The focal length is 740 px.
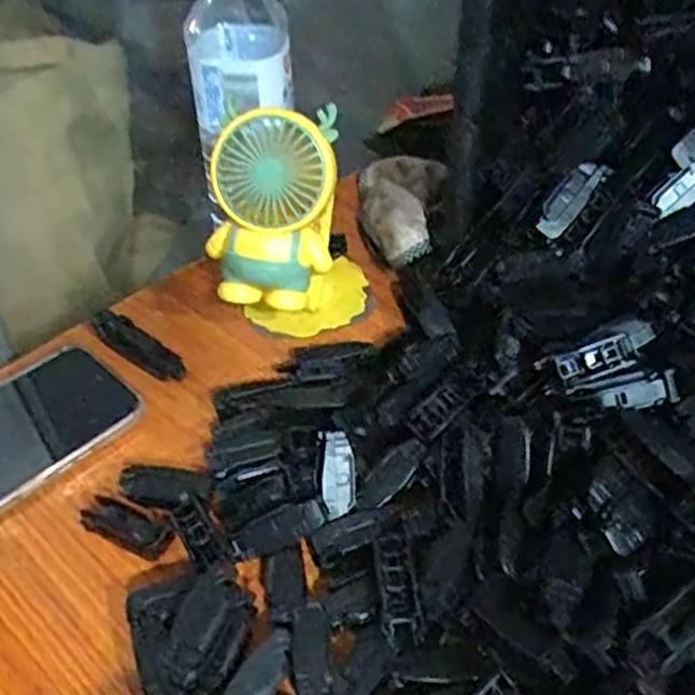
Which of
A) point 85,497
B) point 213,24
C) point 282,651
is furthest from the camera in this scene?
point 213,24

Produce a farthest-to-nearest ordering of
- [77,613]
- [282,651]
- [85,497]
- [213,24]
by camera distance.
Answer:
[213,24]
[85,497]
[77,613]
[282,651]

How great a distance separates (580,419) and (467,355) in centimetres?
8.1

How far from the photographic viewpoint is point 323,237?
1.447 ft

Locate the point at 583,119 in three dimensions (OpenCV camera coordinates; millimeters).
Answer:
(139, -134, 436)

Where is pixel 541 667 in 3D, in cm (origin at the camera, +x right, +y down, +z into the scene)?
(7.7, 12.7, 29.5)

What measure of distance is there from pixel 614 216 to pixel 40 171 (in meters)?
0.483

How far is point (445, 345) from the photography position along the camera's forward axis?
41.9 centimetres

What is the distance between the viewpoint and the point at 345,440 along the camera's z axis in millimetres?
373

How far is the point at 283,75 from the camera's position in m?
0.485

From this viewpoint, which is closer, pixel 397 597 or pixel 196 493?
pixel 397 597

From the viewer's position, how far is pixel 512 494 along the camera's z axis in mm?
347

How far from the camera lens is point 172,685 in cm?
30.5

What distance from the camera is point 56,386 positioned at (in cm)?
54.1

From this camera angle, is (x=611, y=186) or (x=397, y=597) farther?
(x=611, y=186)

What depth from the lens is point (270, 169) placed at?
392mm

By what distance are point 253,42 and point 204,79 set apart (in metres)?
0.037

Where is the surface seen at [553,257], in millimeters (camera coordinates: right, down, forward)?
(113, -49, 407)

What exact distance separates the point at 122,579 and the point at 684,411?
278mm

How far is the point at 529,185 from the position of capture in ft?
1.423

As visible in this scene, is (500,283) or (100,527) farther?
(500,283)

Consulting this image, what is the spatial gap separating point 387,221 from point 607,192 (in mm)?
160

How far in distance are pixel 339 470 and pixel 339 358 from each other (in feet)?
0.332
